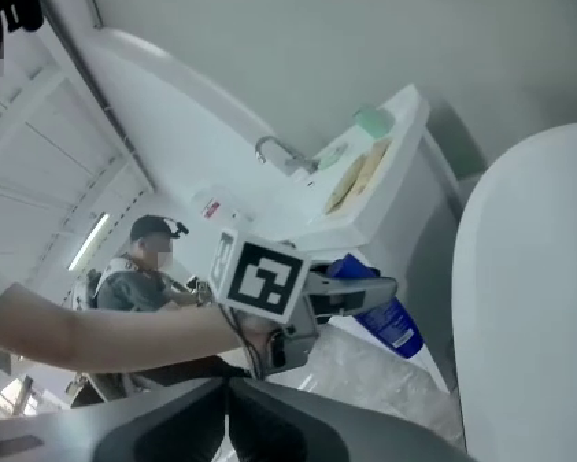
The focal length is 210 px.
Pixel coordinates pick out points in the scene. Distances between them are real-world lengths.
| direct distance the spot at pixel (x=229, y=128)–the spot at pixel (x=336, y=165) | 0.7m |
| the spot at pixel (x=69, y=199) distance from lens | 1.9m |
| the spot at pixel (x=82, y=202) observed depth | 2.1m |
